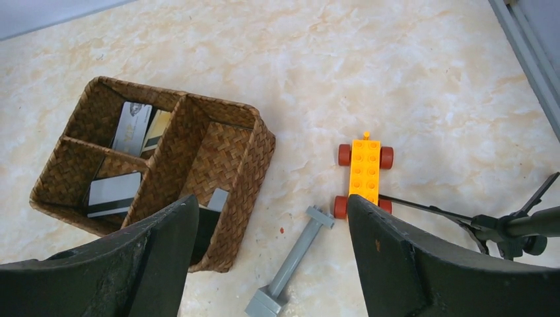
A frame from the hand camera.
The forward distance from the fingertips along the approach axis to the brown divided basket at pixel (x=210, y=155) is 7.3in.
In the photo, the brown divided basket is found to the left of the gripper.
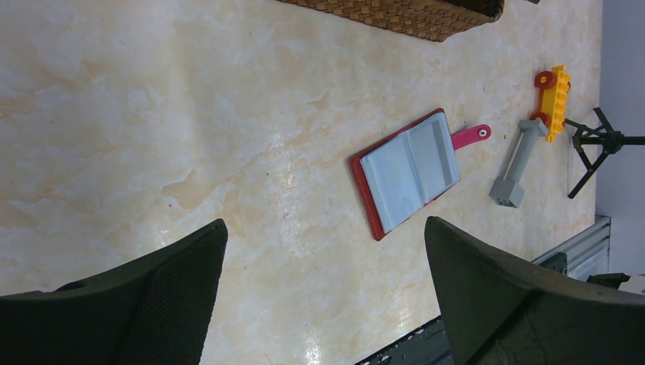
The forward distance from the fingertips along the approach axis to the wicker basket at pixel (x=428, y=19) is 10.5in.
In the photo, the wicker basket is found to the right of the gripper.
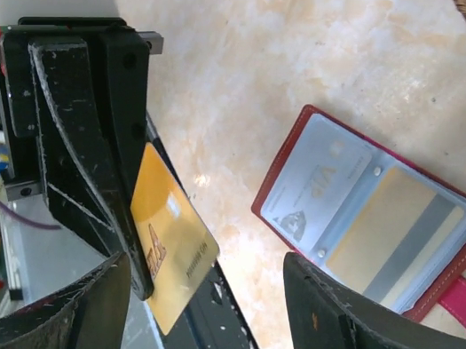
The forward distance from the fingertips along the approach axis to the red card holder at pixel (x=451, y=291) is 1.0in.
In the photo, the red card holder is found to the right of the gripper.
